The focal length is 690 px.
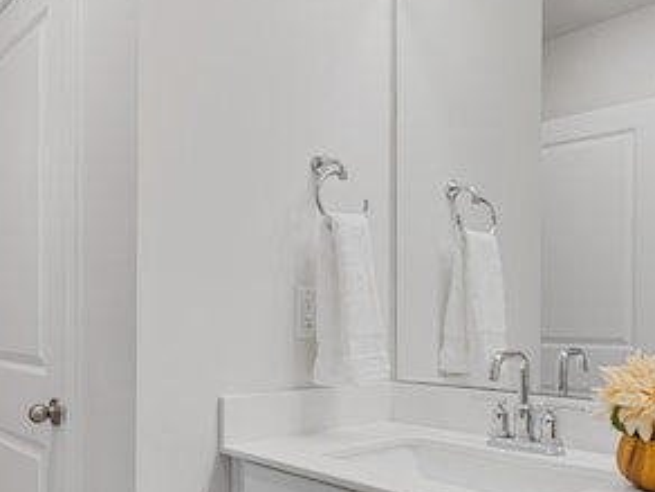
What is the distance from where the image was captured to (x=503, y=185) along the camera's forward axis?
5.57 ft

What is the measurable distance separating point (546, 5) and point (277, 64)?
0.58m

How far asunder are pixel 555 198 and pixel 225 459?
0.89 meters

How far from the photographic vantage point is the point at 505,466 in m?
1.38

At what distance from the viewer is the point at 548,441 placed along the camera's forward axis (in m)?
1.43

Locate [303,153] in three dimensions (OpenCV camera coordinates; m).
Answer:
(-0.06, -0.20, 1.62)

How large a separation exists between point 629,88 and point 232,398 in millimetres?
991

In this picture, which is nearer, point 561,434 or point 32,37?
point 561,434

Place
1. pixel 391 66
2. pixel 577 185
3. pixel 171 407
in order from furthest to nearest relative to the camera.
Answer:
pixel 391 66 → pixel 577 185 → pixel 171 407

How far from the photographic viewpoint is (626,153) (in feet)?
4.96

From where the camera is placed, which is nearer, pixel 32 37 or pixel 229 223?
pixel 229 223

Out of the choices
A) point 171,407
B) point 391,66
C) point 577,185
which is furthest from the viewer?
point 391,66

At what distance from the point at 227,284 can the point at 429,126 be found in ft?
2.25

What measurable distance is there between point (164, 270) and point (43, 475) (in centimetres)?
68

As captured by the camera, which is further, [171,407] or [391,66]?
[391,66]

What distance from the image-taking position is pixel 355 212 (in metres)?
1.74

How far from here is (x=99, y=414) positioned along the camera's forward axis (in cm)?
136

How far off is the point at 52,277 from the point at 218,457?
0.61 meters

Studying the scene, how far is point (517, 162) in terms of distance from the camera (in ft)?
5.49

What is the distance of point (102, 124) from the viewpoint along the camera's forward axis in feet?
4.66

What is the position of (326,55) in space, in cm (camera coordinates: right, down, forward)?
(-2, -44, 170)

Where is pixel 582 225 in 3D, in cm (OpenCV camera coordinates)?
(50, -3, 155)

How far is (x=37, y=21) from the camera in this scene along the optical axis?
1.75 m
